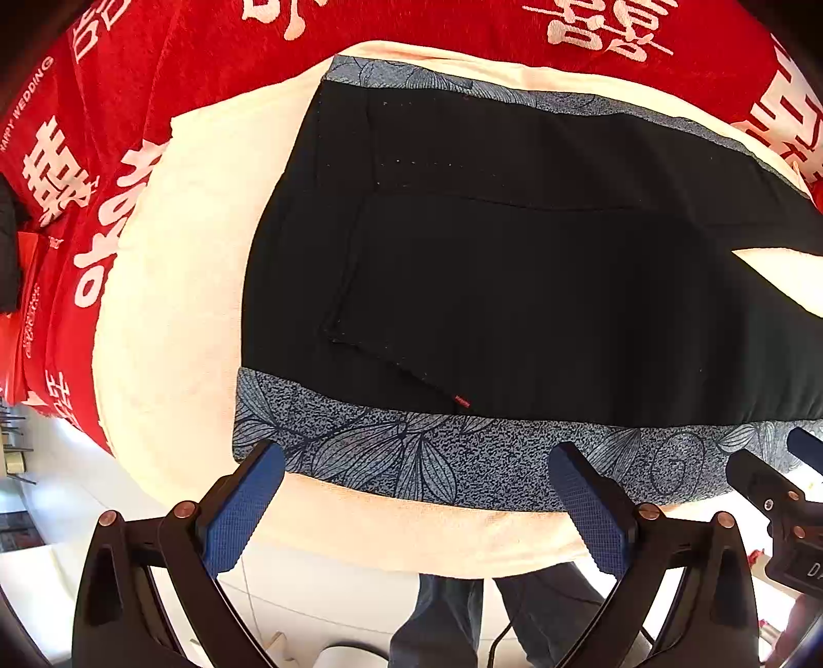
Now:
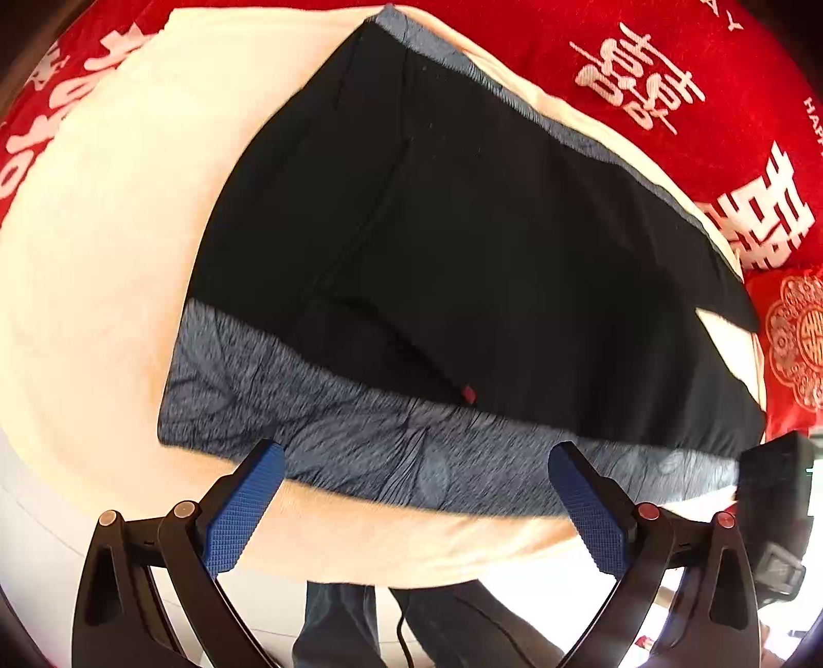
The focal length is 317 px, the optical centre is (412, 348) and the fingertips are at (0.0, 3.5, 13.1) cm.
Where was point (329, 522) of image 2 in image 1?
[372, 517]
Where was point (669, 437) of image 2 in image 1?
[729, 411]
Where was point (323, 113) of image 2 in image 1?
[304, 189]
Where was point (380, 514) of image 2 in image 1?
[408, 509]
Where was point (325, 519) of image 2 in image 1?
[368, 514]
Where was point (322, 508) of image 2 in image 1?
[361, 505]
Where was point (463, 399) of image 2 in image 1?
[457, 406]
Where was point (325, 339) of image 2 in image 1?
[332, 372]
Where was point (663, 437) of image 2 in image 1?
[721, 412]
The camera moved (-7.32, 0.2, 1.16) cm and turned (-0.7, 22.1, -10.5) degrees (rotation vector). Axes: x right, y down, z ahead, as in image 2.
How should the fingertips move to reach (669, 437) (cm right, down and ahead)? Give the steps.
Same point in image 1: (729, 411)
Lens distortion: significant, but it mostly cancels in the depth
With the camera's turn undone = (729, 411) rotated by (0.7, -22.1, 10.5) degrees = (535, 427)
Disparity in x = 535 - 669 = -134 px
Pixels from centre = 535 - 412 = 123 px
Depth = (focal length * move right - pixels from centre * move ahead) / disparity = (317 * (-7.32) - 123 * 1.16) / (-134) = (-2320.44 - 142.68) / (-134) = -2463.12 / (-134) = 18.4 cm
Right of the camera: about 20.5 cm
Down from the camera: about 7.1 cm
From the fingertips = (right, down, depth) - fingertips = (20.5, 7.1, 18.4) - (0.0, 3.5, 13.1) = (20.5, 3.6, 5.3) cm
Between the fingers? no
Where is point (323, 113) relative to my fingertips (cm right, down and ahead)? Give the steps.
Same point in image 1: (304, 189)
Lens distortion: significant, but it mostly cancels in the depth
With the camera's turn undone = (304, 189) rotated by (0.7, -22.1, 10.5) degrees = (180, 113)
Disparity in x = 180 - 323 = -143 px
Pixels from centre = 180 - 412 = -232 px
Depth = (focal length * move right - pixels from centre * move ahead) / disparity = (317 * (-7.32) - (-232) * 1.16) / (-143) = (-2320.44 - (-269.12)) / (-143) = -2051.32 / (-143) = 14.3 cm
Right of the camera: about -5.2 cm
Down from the camera: about -13.9 cm
From the fingertips = (right, down, depth) - fingertips = (-5.2, -13.9, 14.3) - (0.0, 3.5, 13.1) = (-5.2, -17.4, 1.2) cm
Between the fingers? no
